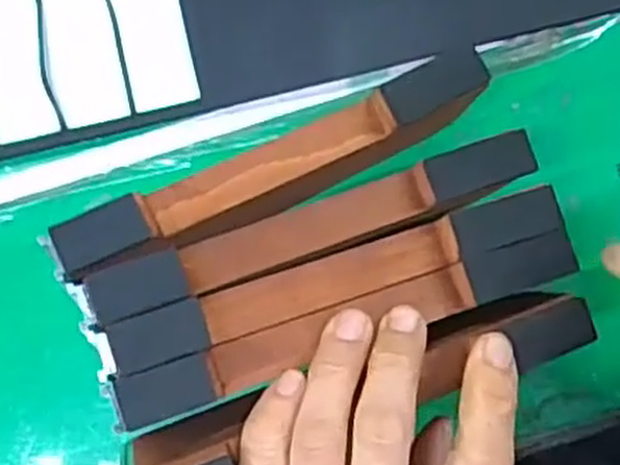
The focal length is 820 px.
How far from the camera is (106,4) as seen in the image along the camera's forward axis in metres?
0.329

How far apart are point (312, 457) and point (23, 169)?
17.2cm

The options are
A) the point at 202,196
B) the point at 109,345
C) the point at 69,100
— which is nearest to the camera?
the point at 109,345

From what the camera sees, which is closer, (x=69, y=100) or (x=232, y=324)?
(x=232, y=324)

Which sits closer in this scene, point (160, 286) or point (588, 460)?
point (160, 286)

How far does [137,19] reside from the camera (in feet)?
1.070

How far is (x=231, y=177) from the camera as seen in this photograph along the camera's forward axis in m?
0.262

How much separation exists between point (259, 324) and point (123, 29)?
144 millimetres

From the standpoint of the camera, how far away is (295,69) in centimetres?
32.3

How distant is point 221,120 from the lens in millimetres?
322

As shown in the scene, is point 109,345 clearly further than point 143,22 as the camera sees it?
No

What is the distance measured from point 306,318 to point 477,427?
0.205 ft

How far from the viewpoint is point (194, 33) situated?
12.68 inches

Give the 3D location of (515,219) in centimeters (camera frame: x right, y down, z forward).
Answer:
(6.7, -0.4, 26.6)

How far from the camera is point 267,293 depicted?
0.851 ft

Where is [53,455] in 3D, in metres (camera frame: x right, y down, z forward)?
(-0.099, 0.086, 0.314)

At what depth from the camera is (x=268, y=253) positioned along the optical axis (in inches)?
10.40

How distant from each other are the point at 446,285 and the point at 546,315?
33mm

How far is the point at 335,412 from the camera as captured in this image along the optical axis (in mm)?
235

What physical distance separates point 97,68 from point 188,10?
0.140ft

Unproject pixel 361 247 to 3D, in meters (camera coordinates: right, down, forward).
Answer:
(0.017, 0.005, 0.270)

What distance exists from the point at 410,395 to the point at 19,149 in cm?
18.8

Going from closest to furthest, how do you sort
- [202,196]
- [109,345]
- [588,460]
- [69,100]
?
[109,345]
[202,196]
[69,100]
[588,460]
